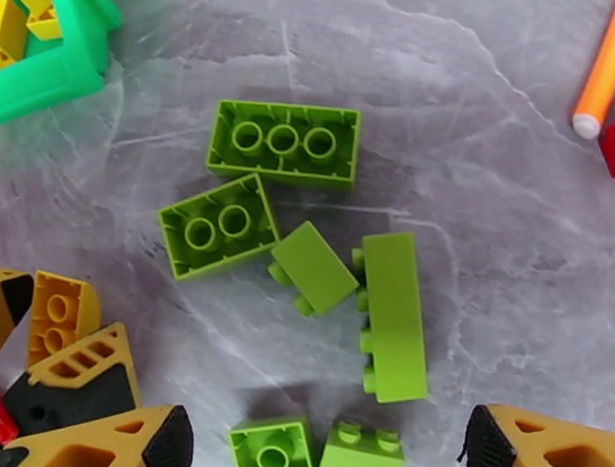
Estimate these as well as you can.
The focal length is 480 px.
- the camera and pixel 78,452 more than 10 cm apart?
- no
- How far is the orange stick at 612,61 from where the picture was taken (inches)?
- 7.6 in
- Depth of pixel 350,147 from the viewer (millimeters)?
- 200 mm
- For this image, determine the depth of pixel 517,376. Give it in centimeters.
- 19.3 cm
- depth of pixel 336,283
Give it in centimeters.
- 17.9 cm
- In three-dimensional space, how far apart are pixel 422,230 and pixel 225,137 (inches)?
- 3.8 in
